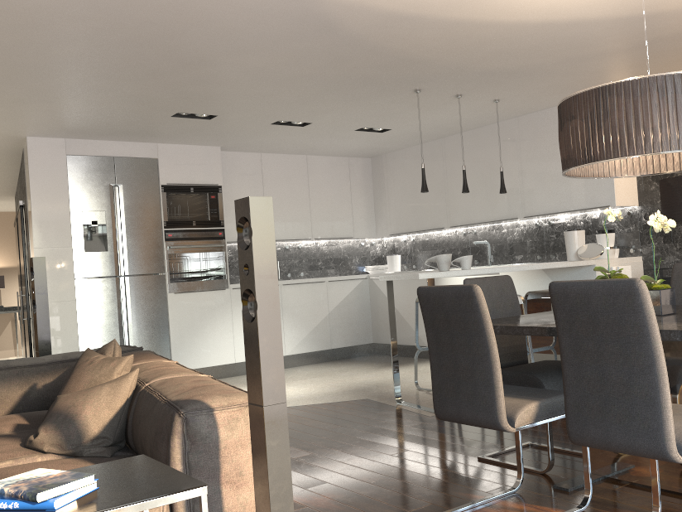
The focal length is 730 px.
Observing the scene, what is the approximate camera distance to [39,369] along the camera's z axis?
13.4 feet

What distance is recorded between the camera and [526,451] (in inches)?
153

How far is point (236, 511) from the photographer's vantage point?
233cm

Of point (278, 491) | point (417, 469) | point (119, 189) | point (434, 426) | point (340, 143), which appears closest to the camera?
point (278, 491)

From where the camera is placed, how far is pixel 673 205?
561 centimetres

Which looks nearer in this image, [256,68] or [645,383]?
[645,383]

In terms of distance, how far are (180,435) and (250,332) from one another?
0.48m

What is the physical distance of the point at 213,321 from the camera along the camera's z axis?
7.89 m

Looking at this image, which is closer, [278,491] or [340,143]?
[278,491]

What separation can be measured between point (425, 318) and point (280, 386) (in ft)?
3.43

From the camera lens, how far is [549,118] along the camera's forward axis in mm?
6954

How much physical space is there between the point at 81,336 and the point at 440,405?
5103 millimetres

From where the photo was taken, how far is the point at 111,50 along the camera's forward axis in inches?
181

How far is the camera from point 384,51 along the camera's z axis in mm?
4889

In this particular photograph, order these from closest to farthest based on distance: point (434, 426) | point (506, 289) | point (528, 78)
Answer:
point (506, 289) < point (434, 426) < point (528, 78)

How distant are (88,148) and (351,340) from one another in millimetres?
3616

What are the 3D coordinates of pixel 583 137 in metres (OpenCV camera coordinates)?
(1.00, -0.48, 2.92)

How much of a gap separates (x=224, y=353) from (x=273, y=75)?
11.7ft

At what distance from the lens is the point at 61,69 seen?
4.96 meters

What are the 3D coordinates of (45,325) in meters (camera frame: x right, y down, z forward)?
(-1.81, 0.43, 4.65)

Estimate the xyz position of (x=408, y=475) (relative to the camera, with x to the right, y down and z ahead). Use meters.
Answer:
(0.34, 1.11, 3.64)

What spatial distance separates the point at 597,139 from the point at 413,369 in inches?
193

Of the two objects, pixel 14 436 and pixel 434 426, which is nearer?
pixel 14 436
